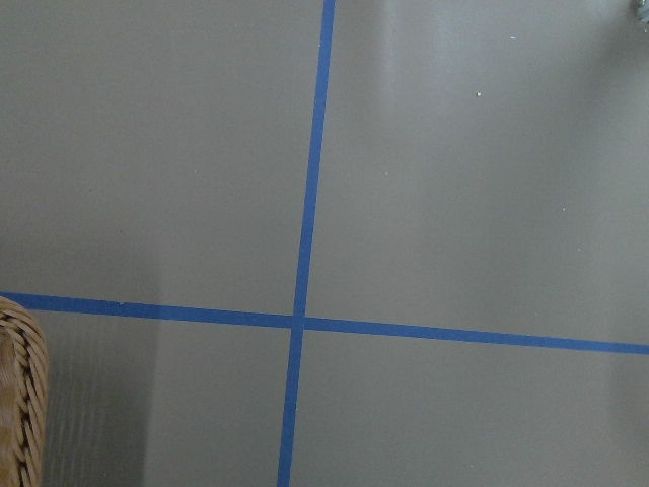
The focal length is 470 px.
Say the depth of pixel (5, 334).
266 mm.
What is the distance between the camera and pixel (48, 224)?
329 mm.
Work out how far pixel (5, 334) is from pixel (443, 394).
332 mm.
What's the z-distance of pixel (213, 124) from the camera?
374 mm.
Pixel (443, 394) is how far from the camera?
415 mm.
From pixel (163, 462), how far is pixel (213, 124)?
256 mm.
